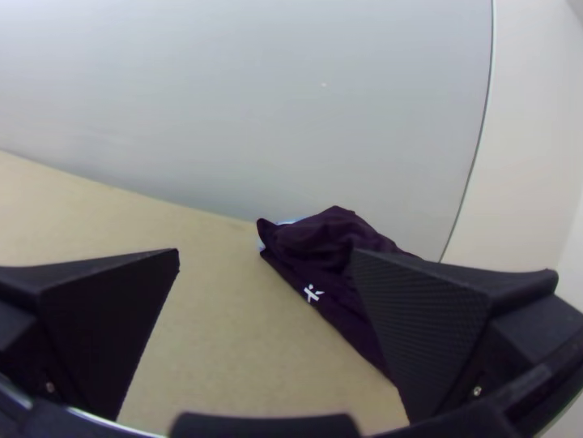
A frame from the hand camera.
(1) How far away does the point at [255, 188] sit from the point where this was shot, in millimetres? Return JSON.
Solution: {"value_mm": 614}
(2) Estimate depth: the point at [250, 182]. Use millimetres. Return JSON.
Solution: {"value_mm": 608}
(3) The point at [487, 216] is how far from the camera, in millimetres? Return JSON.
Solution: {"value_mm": 647}
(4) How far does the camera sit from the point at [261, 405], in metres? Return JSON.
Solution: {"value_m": 0.195}
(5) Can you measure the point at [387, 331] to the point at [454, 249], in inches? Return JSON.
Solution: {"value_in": 31.7}
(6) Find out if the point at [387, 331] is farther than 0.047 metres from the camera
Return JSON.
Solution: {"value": true}
